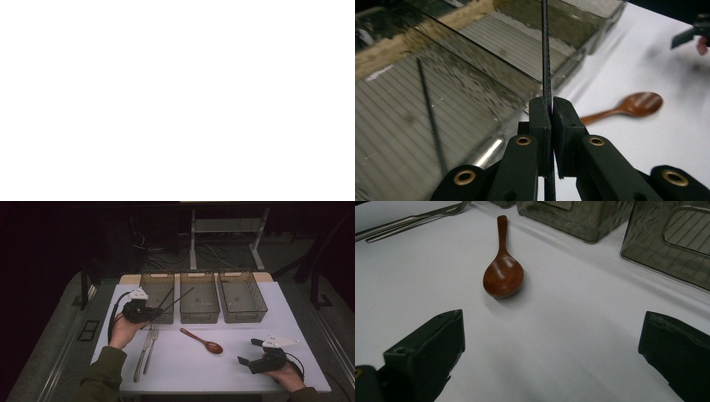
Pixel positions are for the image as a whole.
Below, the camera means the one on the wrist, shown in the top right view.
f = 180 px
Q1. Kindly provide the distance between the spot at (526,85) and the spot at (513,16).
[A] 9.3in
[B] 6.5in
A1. A

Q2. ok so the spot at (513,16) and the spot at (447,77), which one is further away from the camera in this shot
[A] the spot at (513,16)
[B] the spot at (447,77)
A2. A

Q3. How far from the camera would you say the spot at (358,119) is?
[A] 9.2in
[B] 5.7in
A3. A

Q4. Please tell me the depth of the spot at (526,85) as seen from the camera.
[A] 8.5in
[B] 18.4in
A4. A

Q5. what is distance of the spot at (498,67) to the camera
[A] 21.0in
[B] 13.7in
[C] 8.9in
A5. C

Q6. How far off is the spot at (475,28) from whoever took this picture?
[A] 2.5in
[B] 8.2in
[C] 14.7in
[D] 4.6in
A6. C

